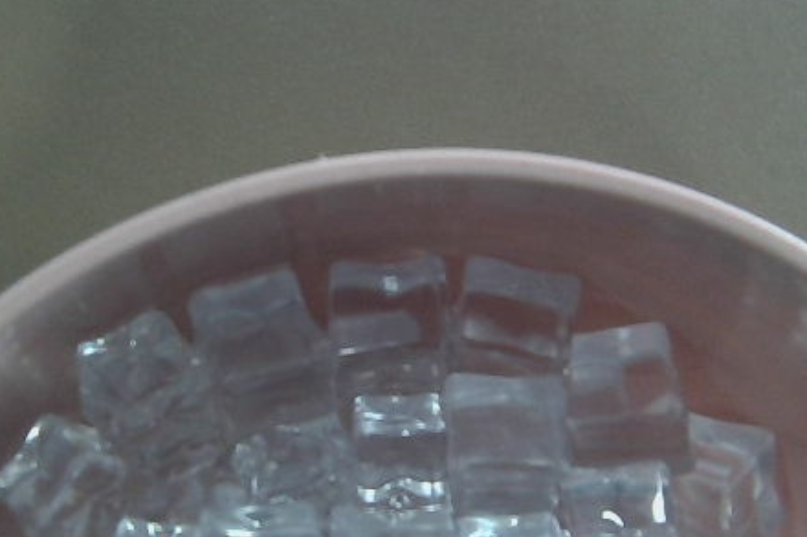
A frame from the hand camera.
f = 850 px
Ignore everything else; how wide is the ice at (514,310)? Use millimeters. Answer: 23 mm.
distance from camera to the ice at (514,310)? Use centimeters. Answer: 16.8 cm.
